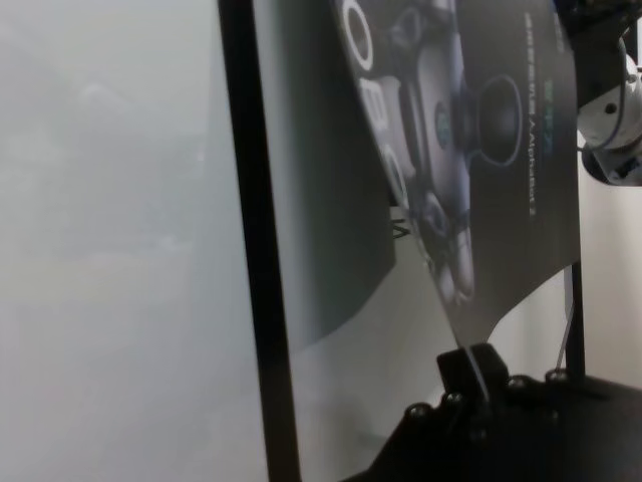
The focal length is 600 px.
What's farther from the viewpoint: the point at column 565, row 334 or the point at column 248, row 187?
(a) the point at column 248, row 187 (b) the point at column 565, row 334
(b)
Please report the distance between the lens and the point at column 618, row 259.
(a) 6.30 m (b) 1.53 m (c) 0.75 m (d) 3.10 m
(b)
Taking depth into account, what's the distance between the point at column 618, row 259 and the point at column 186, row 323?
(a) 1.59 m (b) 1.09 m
(a)
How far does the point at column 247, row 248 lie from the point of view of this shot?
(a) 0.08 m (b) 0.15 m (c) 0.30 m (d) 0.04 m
(b)
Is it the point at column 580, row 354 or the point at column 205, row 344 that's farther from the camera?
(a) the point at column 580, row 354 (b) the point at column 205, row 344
(a)
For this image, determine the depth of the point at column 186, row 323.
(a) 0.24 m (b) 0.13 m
(b)
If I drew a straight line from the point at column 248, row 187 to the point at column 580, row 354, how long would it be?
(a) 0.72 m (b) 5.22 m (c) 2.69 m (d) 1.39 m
(d)
